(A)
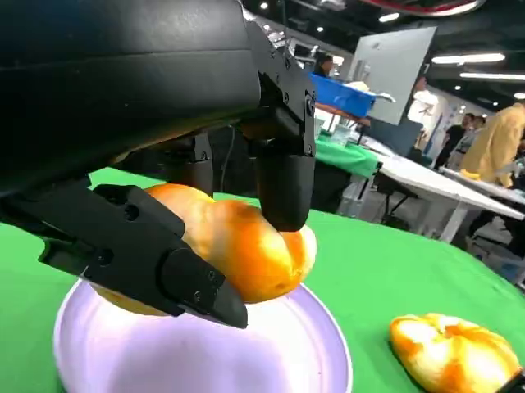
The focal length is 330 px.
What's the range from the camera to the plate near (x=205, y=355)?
Around 22.1 cm.

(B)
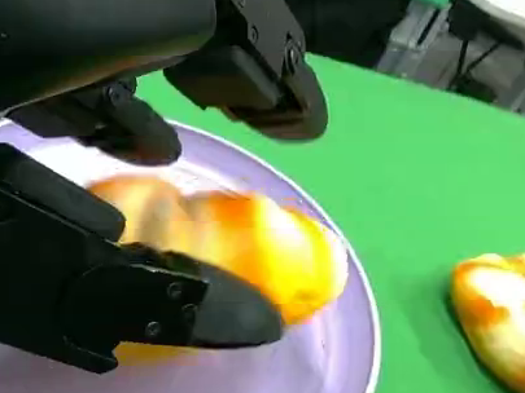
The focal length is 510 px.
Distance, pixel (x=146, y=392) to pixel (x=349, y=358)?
Around 8.3 cm.

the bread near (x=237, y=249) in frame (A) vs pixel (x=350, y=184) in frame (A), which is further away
Pixel (x=350, y=184) in frame (A).

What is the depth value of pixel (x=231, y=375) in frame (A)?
Around 21.3 cm.

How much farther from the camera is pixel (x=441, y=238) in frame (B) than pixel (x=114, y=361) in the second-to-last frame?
14.5 cm.

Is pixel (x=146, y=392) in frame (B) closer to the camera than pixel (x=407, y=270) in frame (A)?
Yes.

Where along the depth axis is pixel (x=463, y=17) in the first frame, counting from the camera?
Around 453.5 cm.

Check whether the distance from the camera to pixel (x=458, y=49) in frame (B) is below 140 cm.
No.

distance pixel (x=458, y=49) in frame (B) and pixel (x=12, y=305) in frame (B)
Around 313.6 cm.

